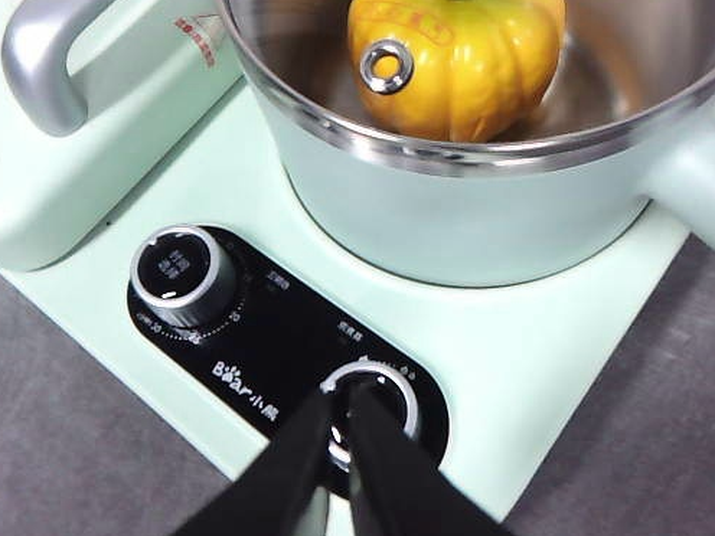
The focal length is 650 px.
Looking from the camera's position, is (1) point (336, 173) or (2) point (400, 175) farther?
(1) point (336, 173)

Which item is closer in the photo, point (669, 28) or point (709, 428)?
point (669, 28)

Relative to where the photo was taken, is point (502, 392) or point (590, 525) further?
point (590, 525)

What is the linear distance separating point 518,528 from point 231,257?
15.1cm

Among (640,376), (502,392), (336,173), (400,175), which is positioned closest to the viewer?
(400,175)

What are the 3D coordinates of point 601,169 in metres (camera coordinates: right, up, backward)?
(0.062, 0.025, -0.167)

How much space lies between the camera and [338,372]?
20.9cm

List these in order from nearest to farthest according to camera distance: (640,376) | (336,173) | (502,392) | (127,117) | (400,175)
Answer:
1. (400,175)
2. (336,173)
3. (502,392)
4. (127,117)
5. (640,376)

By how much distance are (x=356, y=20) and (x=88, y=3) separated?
9.2 cm

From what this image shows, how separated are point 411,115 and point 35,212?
142 millimetres

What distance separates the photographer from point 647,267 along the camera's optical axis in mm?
233

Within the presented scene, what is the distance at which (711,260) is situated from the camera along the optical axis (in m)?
0.289

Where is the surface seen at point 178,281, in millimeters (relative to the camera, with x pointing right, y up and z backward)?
(-63, -5, -226)

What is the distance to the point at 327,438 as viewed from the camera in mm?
105

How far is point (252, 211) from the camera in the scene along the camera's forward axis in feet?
0.848

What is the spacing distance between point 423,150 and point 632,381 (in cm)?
16.6

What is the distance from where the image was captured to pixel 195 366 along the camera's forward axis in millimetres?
234

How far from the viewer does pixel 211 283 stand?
0.225 m

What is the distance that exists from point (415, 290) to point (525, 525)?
10.2 cm

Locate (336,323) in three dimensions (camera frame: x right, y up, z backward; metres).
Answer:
(-0.008, -0.020, -0.235)

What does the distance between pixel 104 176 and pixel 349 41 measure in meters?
0.107

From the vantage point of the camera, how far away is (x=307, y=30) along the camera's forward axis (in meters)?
0.247

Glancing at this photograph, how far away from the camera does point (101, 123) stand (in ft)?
0.797
